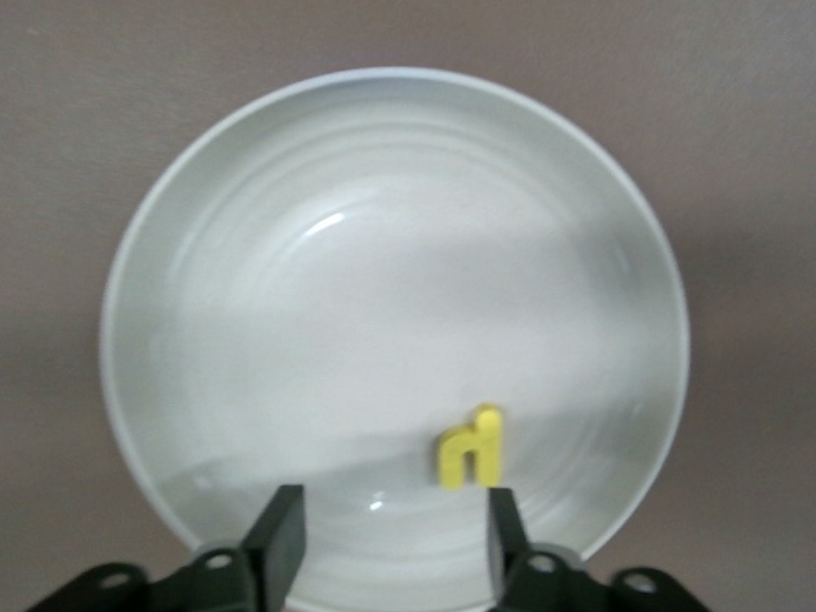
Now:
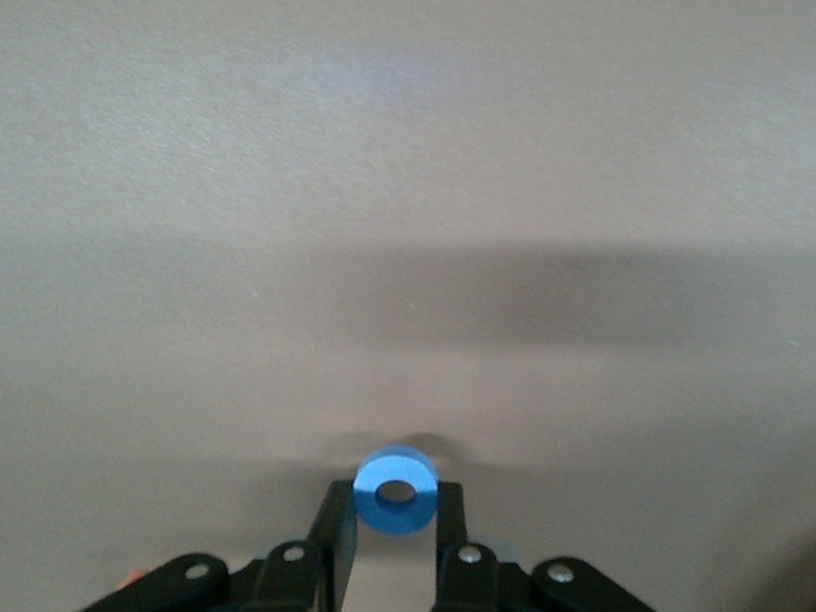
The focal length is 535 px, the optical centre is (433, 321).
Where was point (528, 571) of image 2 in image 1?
on the gripper
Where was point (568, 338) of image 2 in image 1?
out of view
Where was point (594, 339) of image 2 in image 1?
out of view
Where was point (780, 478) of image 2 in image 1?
[81, 170]
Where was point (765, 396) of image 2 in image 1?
[32, 91]
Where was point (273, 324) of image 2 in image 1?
out of view
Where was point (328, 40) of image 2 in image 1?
out of view
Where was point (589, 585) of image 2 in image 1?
on the gripper
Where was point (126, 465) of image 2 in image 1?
out of view
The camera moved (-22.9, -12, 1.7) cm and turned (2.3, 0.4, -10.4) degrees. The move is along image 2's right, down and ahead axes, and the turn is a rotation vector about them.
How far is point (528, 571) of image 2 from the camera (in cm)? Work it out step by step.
Same point in image 1: it moves with the camera, so can't triangulate
Depth by eye: about 18.1 cm
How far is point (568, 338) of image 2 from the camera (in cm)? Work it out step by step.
Same point in image 1: out of view, so can't triangulate
Depth by eye: about 16.6 cm
